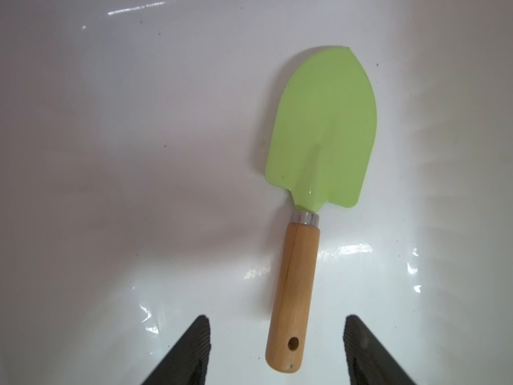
**Question:** How distant is the shovel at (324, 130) from the gripper fingertips, in centimetres?
**Answer:** 10.9

**Question:** How distant is the yellow handle at (285, 344) from the gripper fingertips, in centimetres?
**Answer:** 5.0

